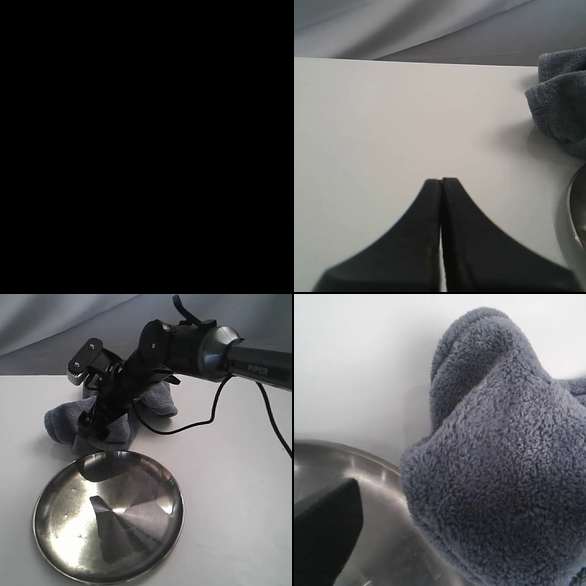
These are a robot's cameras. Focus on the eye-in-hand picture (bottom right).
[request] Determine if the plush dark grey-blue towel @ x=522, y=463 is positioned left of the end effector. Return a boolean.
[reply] False
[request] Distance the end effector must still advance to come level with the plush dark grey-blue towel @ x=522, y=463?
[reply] About 2.4 centimeters
